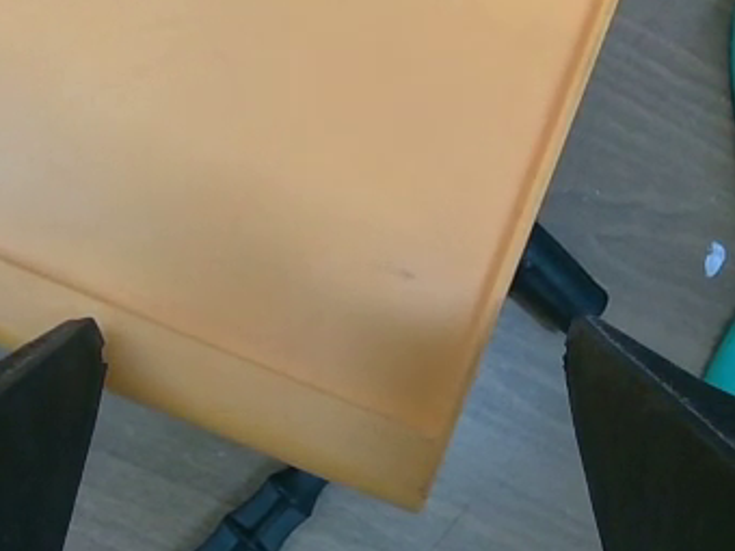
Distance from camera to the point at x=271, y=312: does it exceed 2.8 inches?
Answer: yes
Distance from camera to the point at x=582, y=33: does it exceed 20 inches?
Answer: no
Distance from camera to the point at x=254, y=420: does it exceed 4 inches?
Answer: yes
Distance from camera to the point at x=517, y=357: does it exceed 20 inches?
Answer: no
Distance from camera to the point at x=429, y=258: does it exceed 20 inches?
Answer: no
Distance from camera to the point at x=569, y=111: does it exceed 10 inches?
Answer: no
